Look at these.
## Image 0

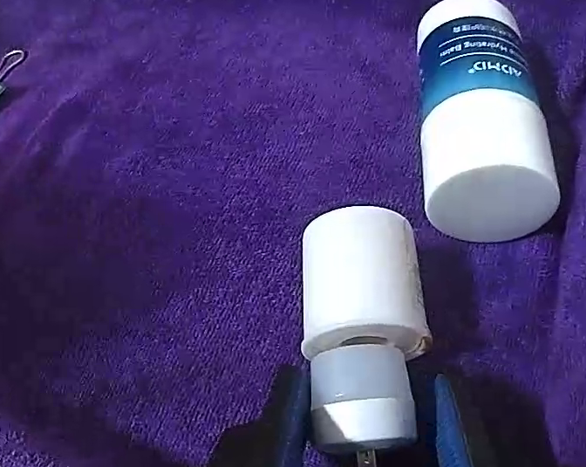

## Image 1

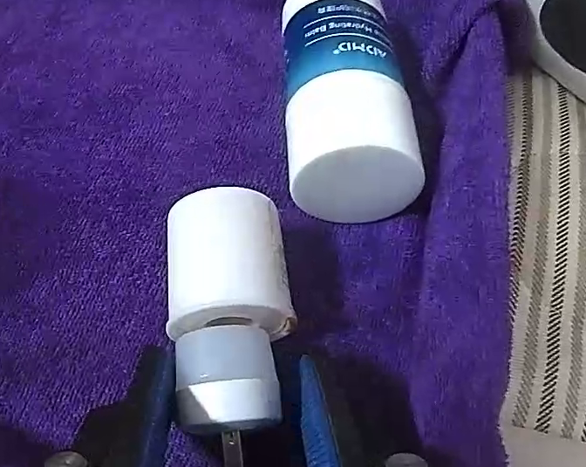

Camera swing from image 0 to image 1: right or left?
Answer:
right
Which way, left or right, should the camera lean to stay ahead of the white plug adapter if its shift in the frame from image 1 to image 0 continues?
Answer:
right
